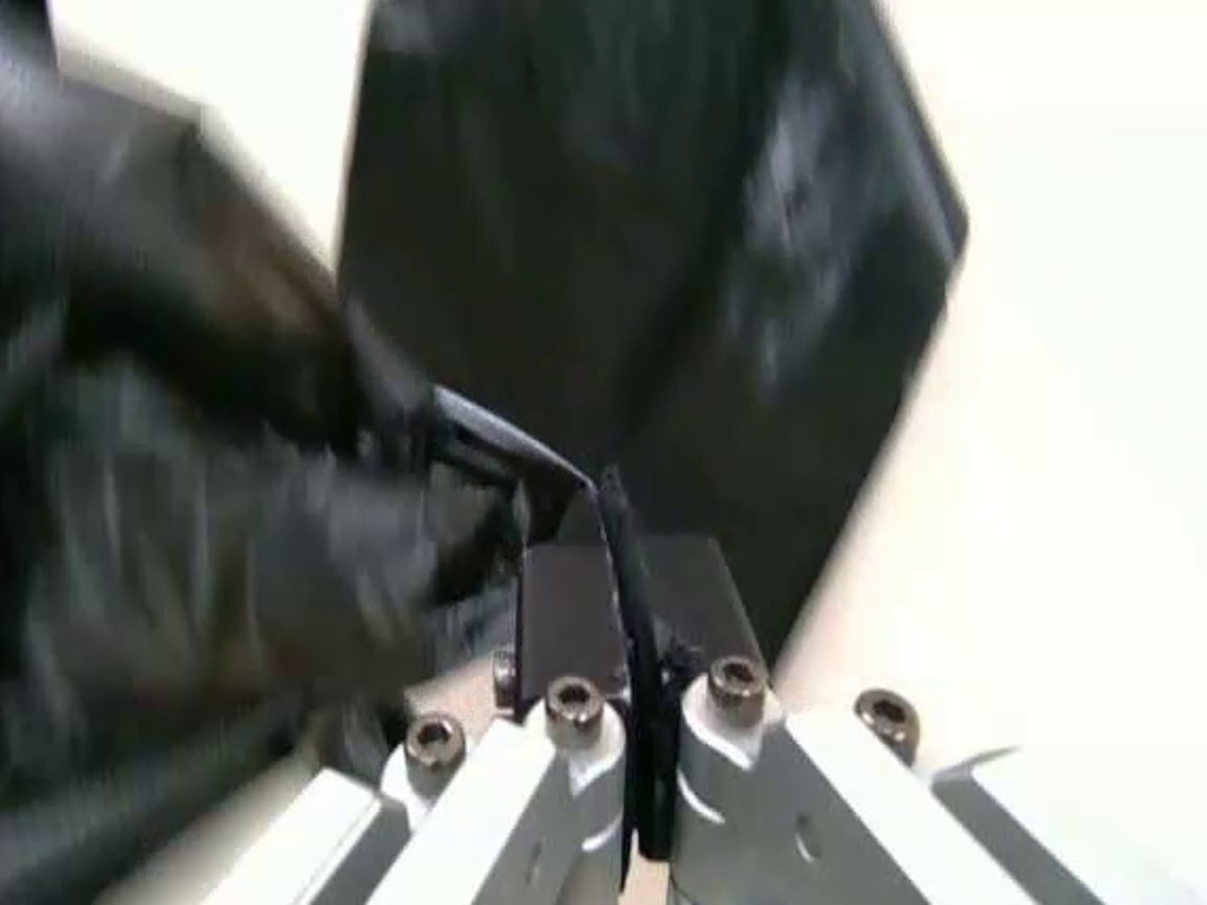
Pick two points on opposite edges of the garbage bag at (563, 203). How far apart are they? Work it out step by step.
Actual span ≈ 30.1 cm
Endpoints: (361, 106), (913, 373)
Span in the image = √((913 − 361)² + (373 − 106)²) = 613 px
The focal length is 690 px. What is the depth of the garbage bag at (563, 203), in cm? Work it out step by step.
Distance = focal length × actual span ÷ span in the image = 690 × 30.1 ÷ 613 = 33.9 cm
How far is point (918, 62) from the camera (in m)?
0.273
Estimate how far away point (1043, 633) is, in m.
0.300
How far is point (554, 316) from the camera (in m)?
0.360
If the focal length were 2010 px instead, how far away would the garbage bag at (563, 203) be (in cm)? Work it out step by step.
Distance = focal length × actual span ÷ span in the image = 2010 × 30.1 ÷ 613 = 98.7 cm
